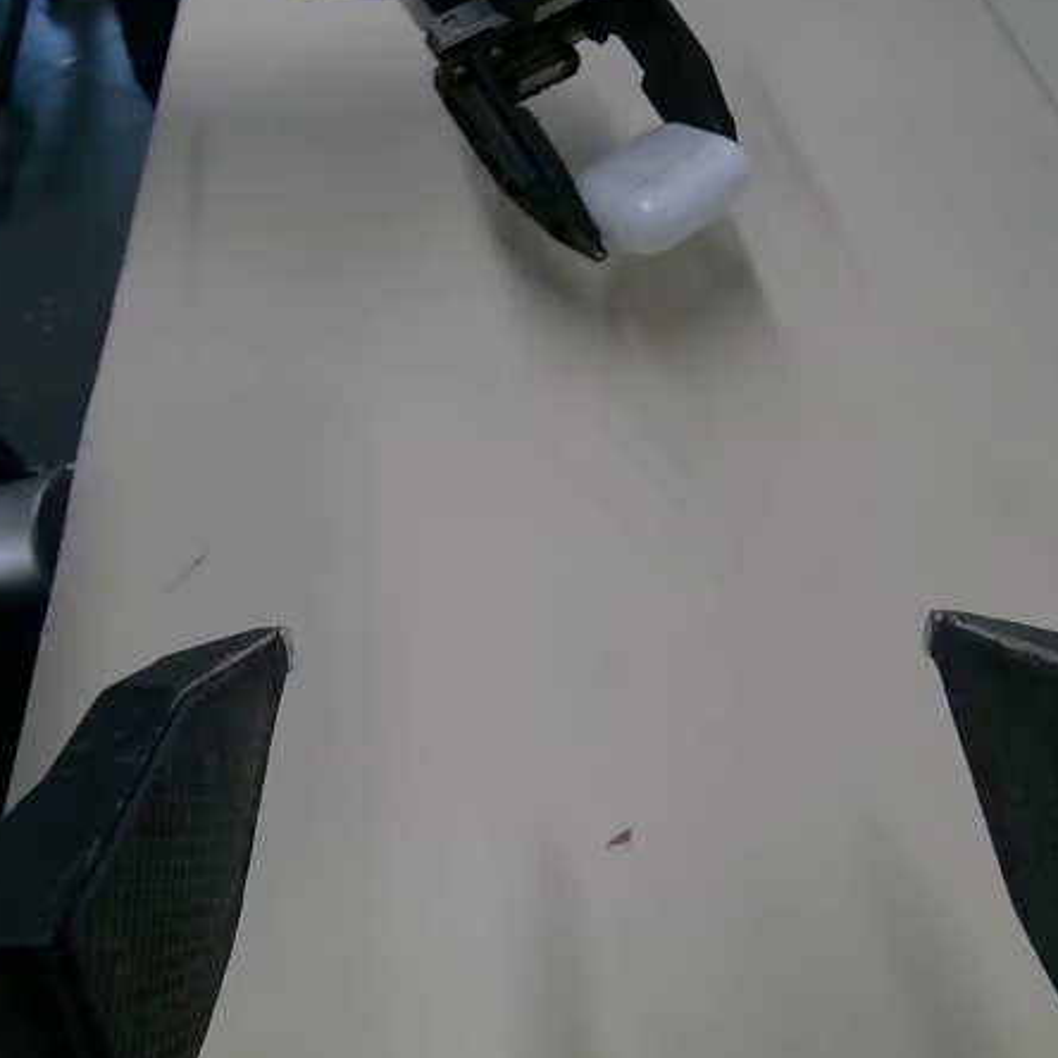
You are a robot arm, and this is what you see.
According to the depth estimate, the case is 28.0 cm from the camera.
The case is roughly 5.1 cm across.
